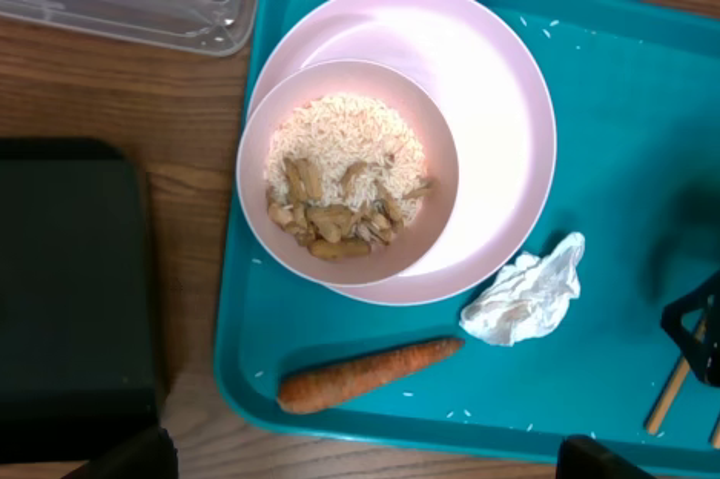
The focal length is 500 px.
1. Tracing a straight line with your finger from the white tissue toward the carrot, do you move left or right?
left
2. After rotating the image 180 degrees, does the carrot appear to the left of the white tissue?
no
